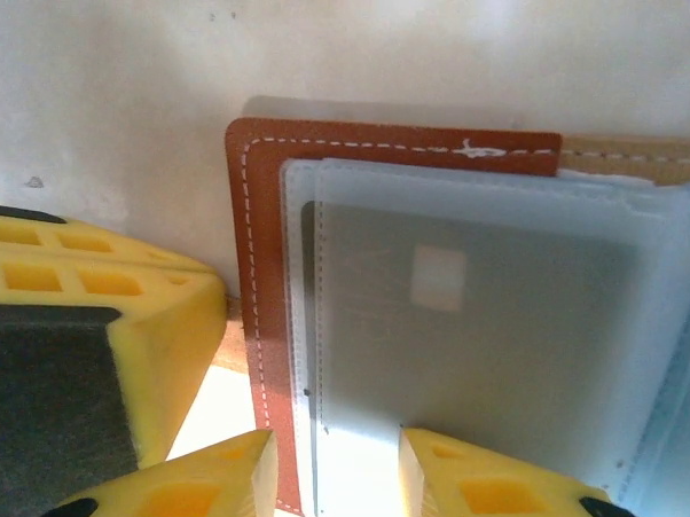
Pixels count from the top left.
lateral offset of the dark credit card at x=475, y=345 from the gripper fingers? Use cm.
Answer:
right 2.4
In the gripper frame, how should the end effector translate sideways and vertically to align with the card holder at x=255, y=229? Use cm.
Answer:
left 1.7, then up 4.2
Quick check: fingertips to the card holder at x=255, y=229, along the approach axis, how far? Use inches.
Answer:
0.7
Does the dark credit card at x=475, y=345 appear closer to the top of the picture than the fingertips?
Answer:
yes
